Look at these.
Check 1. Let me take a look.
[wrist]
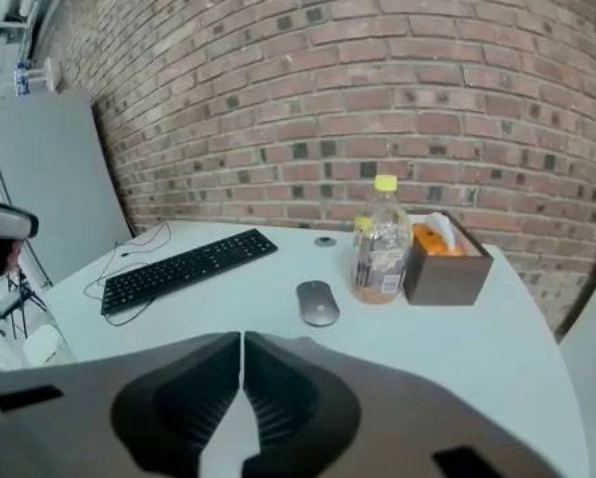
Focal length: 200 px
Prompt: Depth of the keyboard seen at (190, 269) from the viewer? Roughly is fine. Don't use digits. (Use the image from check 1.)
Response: Forty-two centimetres.

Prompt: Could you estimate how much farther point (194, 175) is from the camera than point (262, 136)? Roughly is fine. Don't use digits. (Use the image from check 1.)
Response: Twelve centimetres.

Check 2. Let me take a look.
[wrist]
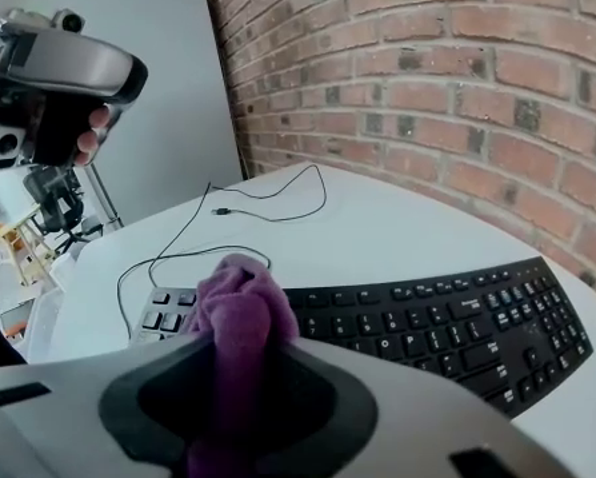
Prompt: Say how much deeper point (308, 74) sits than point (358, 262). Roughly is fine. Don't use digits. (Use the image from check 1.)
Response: Eleven centimetres.

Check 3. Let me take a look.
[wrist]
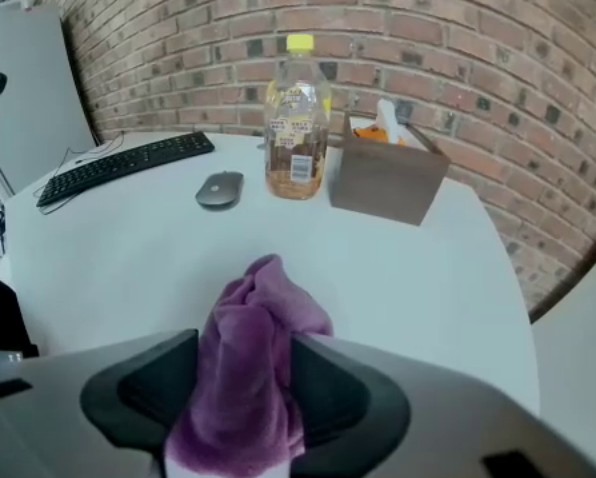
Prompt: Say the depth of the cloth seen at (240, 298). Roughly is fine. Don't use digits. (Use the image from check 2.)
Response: Nine centimetres.

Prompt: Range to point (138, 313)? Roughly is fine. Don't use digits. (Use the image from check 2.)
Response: Seventeen centimetres.

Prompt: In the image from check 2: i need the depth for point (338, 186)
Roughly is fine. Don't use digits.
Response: Forty-one centimetres.

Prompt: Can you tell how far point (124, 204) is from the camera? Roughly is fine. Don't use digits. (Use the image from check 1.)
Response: Eighty-eight centimetres.

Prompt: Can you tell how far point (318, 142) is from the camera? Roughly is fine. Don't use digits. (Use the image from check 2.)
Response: Fifty-one centimetres.

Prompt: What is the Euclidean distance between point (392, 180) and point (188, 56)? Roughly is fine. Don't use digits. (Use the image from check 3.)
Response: Sixty-four centimetres.

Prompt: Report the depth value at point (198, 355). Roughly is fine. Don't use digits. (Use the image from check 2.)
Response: Seven centimetres.

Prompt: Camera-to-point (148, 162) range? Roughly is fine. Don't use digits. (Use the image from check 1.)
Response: Sixty-nine centimetres.

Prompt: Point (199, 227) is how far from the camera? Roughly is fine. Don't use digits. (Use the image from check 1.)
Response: Seventy centimetres.

